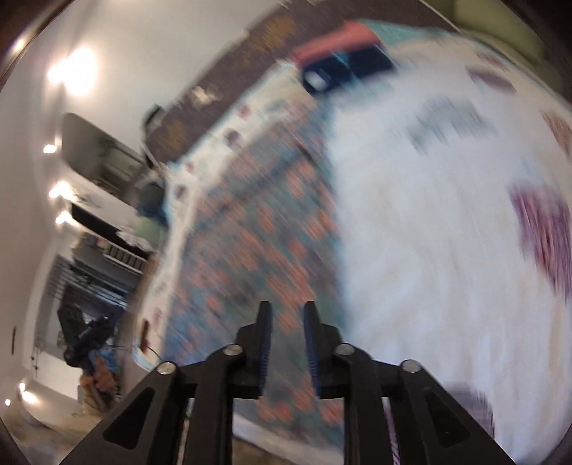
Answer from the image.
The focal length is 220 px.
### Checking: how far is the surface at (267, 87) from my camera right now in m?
About 0.746 meters

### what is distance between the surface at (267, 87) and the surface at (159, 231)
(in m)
About 1.096 meters

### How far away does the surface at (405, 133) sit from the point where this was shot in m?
About 0.196 meters

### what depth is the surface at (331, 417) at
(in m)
About 0.128 meters

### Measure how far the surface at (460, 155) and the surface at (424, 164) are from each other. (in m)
About 0.040 meters

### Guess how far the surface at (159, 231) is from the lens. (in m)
About 1.293 meters

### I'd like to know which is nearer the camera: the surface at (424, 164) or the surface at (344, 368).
The surface at (344, 368)

